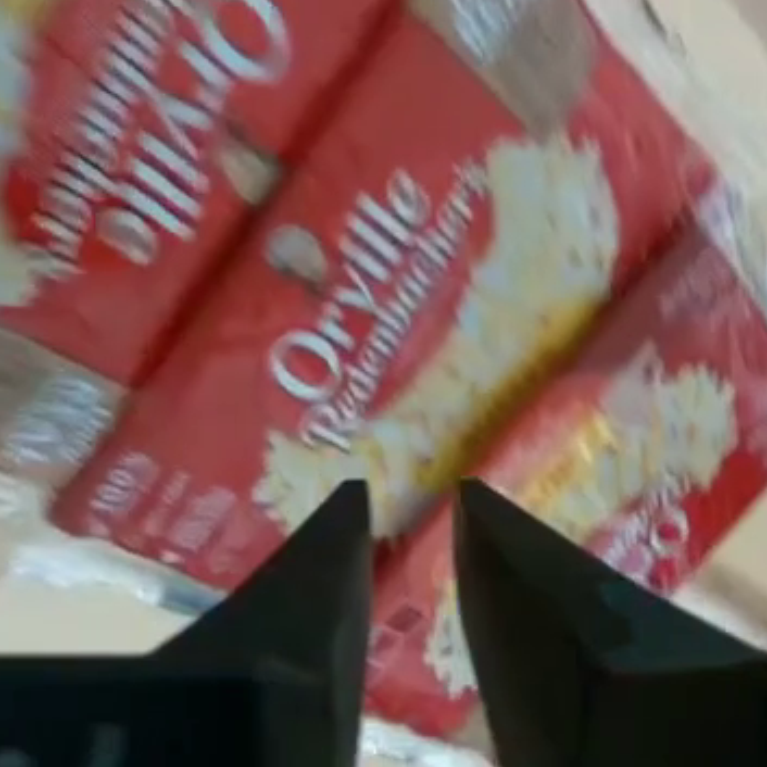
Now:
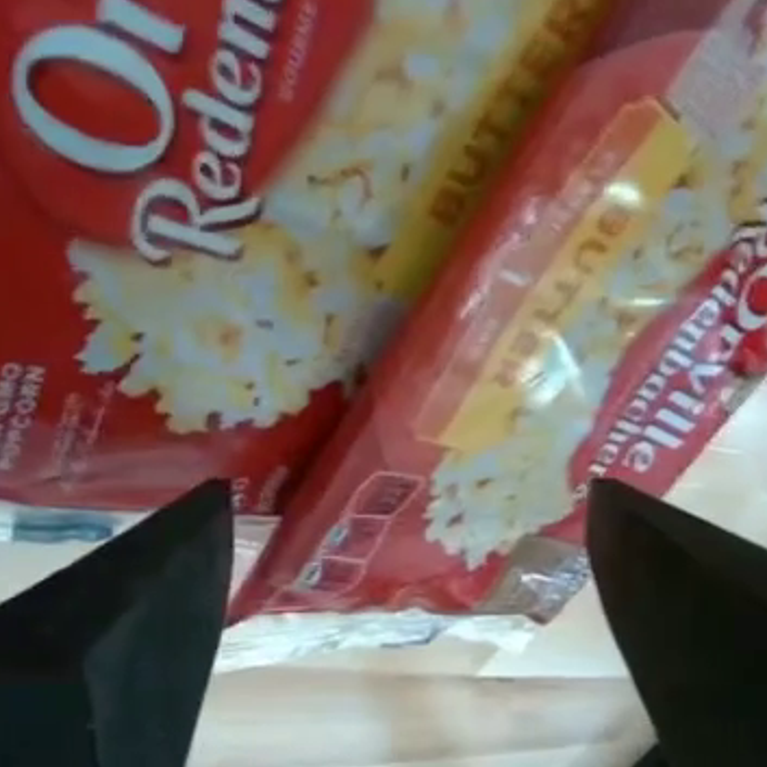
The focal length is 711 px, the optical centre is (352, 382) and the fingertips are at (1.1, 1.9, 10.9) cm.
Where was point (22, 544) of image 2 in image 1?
[159, 609]
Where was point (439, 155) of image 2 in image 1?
[469, 414]
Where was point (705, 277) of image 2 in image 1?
[626, 509]
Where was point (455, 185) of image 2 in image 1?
[475, 431]
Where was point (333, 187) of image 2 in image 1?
[408, 423]
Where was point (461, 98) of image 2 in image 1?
[486, 386]
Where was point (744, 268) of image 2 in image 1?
[653, 509]
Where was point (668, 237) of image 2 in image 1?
[599, 482]
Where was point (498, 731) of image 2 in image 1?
out of view
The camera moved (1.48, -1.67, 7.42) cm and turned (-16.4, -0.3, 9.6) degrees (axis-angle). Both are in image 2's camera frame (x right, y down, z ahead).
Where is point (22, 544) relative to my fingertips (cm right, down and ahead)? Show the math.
In image 1: (159, 609)
Lens distortion: small
With the camera's turn undone = (159, 609) rotated by (16.4, 0.3, -9.6) degrees = (195, 426)
Parallax in x = 195 - 22 = 173 px
Pixels from centre = 195 - 352 = -157 px
Depth = (focal length * move right - pixels from centre * move ahead) / parallax = (711 * 1.48 - (-157) * 7.42) / 173 = (1052.28 - (-1164.94)) / 173 = 2217.22 / 173 = 12.8 cm
Right of the camera = (x - centre x) * depth / focal length = (22 - 352) * 12.8 / 711 = -5.9 cm
Down from the camera = (y - centre y) * depth / focal length = (544 - 382) * 12.8 / 711 = 2.9 cm
Offset = (right, down, depth) - fingertips = (-5.9, 2.9, 12.8) - (1.1, 1.9, 10.9) = (-7.0, 1.0, 1.9) cm
Would closing now pinch that exact spot? no
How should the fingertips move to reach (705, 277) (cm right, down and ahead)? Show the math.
In image 1: (626, 509)
Lens distortion: small
With the camera's turn undone = (626, 509) rotated by (16.4, 0.3, -9.6) degrees = (630, 257)
Parallax in x = 630 - 705 = -75 px
Pixels from centre = 630 - 352 = 278 px
Depth = (focal length * move right - pixels from centre * move ahead) / parallax = (711 * 1.48 - 278 * 7.42) / (-75) = (1052.28 - 2062.76) / (-75) = -1010.48 / (-75) = 13.5 cm
Right of the camera = (x - centre x) * depth / focal length = (705 - 352) * 13.5 / 711 = 6.7 cm
Down from the camera = (y - centre y) * depth / focal length = (277 - 382) * 13.5 / 711 = -2.0 cm
Offset = (right, down, depth) - fingertips = (6.7, -2.0, 13.5) - (1.1, 1.9, 10.9) = (5.6, -3.9, 2.6) cm
Would closing now pinch that exact spot? no
